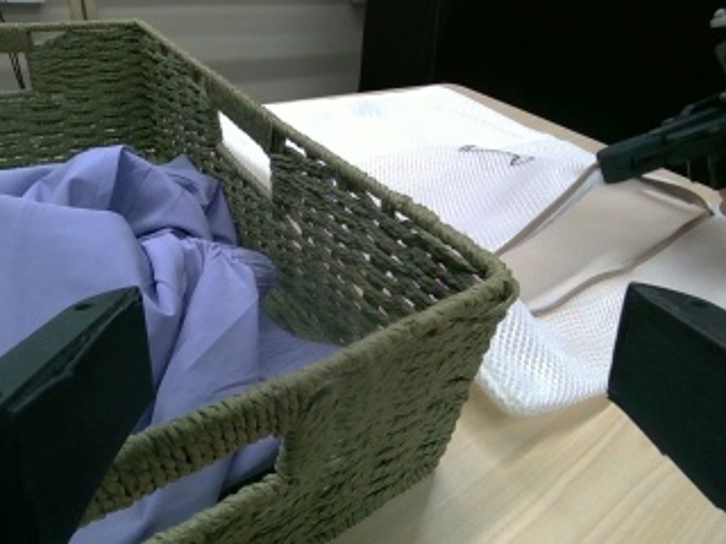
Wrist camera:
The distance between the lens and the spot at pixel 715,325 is 7.9 cm.
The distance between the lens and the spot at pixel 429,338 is 14.7 cm.
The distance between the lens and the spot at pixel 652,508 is 24.0 cm.
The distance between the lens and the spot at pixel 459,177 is 46.6 cm.
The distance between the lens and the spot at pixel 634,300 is 9.1 cm.
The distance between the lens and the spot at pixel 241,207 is 31.9 cm.
